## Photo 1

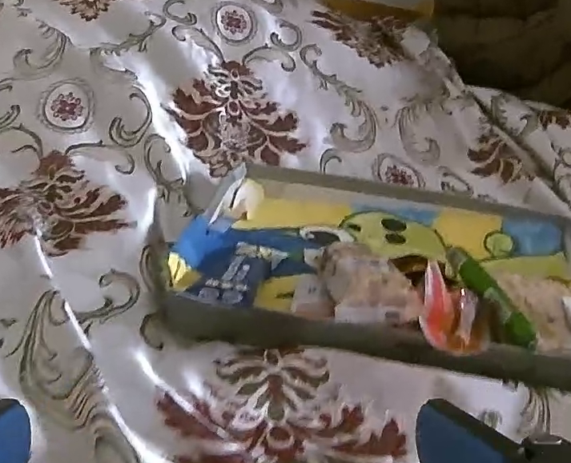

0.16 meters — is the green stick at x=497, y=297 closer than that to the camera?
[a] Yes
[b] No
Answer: b
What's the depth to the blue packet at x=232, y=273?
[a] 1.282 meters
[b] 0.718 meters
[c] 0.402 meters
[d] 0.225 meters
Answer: c
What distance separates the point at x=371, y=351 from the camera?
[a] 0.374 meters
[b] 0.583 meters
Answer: a
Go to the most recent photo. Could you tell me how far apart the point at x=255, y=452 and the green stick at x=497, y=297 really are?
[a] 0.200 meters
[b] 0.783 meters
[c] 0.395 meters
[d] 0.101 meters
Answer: a
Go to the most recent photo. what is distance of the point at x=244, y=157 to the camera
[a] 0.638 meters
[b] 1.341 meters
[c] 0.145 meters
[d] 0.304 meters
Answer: a
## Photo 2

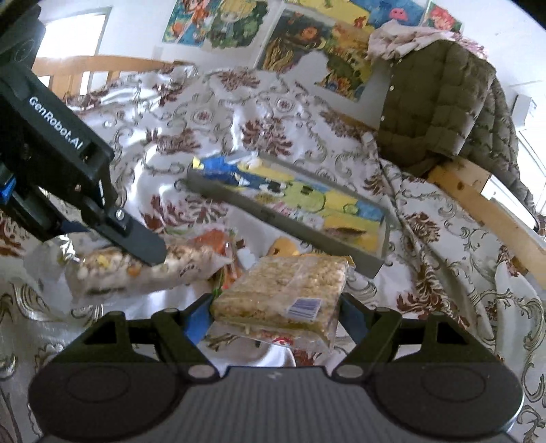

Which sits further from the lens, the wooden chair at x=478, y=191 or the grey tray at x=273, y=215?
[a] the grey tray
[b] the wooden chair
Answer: b
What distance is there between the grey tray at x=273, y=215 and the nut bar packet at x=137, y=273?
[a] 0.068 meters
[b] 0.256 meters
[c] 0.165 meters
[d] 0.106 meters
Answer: b
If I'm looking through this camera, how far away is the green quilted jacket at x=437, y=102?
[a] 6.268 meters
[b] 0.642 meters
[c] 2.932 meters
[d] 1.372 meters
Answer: b
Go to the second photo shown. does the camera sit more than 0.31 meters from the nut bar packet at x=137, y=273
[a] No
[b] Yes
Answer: a
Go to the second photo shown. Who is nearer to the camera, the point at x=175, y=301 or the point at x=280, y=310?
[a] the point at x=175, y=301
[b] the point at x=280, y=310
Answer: b
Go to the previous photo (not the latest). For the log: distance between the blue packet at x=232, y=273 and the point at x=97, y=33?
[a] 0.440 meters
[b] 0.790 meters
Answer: a
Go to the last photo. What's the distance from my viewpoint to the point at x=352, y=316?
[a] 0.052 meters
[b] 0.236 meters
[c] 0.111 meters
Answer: c
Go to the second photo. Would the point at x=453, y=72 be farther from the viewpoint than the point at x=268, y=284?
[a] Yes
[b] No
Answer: a
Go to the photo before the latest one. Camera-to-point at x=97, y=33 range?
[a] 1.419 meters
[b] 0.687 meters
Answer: b
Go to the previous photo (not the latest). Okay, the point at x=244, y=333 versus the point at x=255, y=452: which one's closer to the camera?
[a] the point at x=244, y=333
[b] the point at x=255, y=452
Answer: b
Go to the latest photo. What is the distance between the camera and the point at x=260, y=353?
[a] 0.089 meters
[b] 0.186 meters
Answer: b
